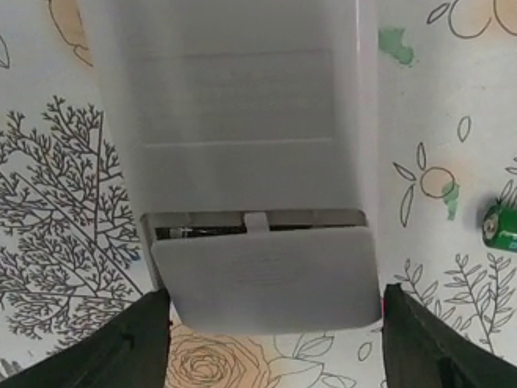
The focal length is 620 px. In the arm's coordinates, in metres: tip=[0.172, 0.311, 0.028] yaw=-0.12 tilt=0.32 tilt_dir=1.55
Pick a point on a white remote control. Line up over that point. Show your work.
White remote control: at (211, 44)
Going straight down, the gripper lands at: (276, 303)
Offset right in the image ≈ -0.010 m
Offset up in the image ≈ 0.065 m
Image right, in the arm's axes = (cos(yaw), sin(yaw)) = (cos(-0.12), sin(-0.12)) = (0.993, -0.120)
Image up, in the arm's axes = (-sin(yaw), cos(yaw)) = (0.120, 0.993)
Move = offset right × image right + offset up × image up = -0.010 × (0.993, -0.120) + 0.065 × (0.120, 0.993) = (-0.002, 0.066) m
Target = tip + move = (0.172, 0.311) + (-0.002, 0.066) = (0.170, 0.377) m
Distance to move = √((-0.002)² + 0.066²) = 0.066 m
Lined up to begin with (within 0.02 m)? 0.066 ≥ 0.02, so no
